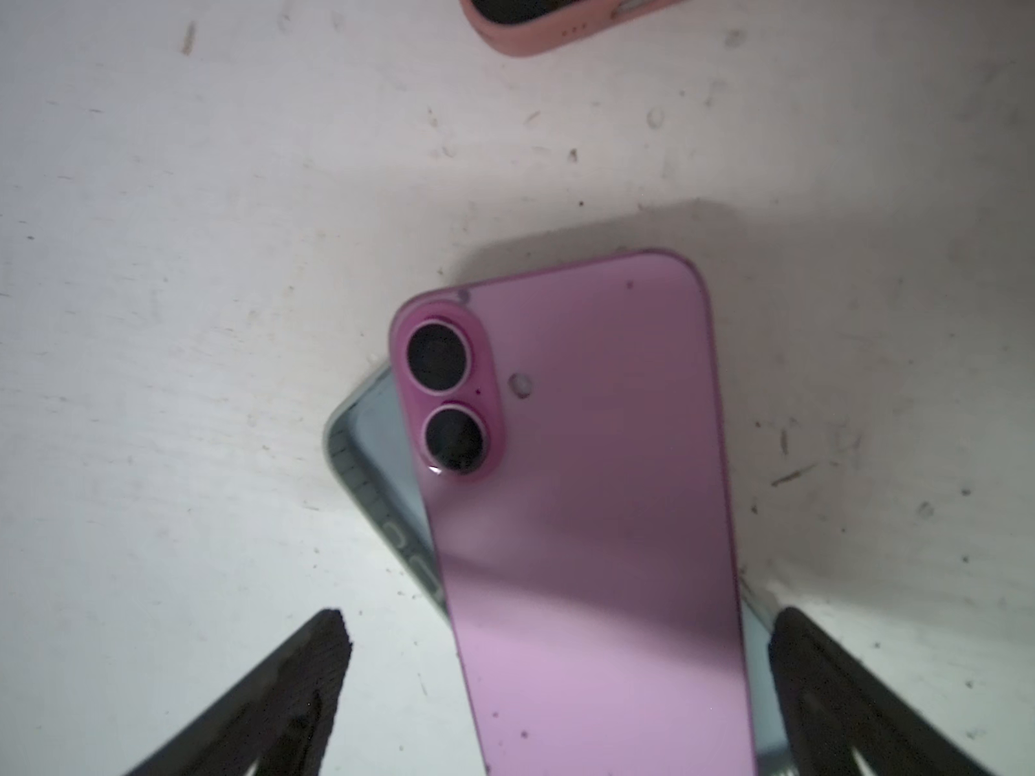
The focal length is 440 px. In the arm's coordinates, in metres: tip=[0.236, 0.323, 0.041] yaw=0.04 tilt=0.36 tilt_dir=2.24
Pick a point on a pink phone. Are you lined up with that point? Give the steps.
Pink phone: at (555, 370)
Where the gripper would land: (562, 604)
Gap right in the image: about -0.001 m
Gap up in the image: about 0.052 m
Image right, in the arm's axes = (cos(yaw), sin(yaw)) = (cos(0.04), sin(0.04)) = (0.999, 0.040)
Image up, in the arm's axes = (-sin(yaw), cos(yaw)) = (-0.040, 0.999)
Move = gap right * image right + gap up * image up = -0.001 * (0.999, 0.040) + 0.052 * (-0.040, 0.999) = (-0.003, 0.052) m
New position = tip + move = (0.236, 0.323) + (-0.003, 0.052) = (0.233, 0.375) m
Length of the move = sqrt((-0.003)^2 + 0.052^2) = 0.052 m
Lined up (within 0.02 m)? 0.052 >= 0.02, so no
